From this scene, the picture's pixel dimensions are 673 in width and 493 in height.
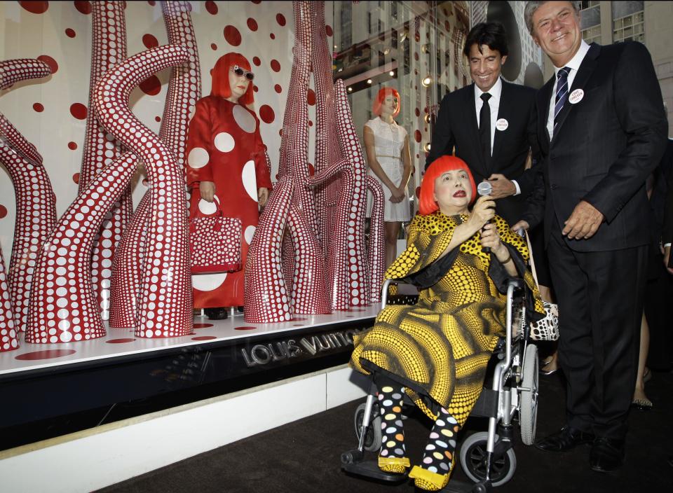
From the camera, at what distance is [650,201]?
2838 millimetres

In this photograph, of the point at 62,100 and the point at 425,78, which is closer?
the point at 62,100

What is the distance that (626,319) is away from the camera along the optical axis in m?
1.88

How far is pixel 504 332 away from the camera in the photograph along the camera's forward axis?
179 cm

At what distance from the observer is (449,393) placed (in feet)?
5.01

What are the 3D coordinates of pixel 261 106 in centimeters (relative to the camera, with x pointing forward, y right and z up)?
(384, -62, 115)

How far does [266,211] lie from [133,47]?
1482 mm

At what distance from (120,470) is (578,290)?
198 cm

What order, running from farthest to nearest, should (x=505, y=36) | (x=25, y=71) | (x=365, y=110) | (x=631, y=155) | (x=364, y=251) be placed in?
(x=365, y=110)
(x=364, y=251)
(x=505, y=36)
(x=25, y=71)
(x=631, y=155)

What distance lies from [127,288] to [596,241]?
2265mm

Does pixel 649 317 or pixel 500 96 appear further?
pixel 649 317

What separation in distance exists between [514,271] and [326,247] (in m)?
1.86

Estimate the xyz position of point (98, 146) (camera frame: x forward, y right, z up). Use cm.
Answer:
(250, -128, 54)

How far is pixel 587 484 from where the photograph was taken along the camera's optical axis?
168 centimetres

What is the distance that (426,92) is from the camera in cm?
479

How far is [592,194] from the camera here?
1.82 m

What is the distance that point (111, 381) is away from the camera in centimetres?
172

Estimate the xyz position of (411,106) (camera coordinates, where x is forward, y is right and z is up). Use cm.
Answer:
(458, 74, 138)

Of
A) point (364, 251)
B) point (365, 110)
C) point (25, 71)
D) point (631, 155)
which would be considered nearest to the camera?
point (631, 155)

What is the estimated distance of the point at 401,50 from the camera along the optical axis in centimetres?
452

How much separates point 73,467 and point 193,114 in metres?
2.06

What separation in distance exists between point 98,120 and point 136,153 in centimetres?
45

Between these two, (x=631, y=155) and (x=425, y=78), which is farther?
(x=425, y=78)
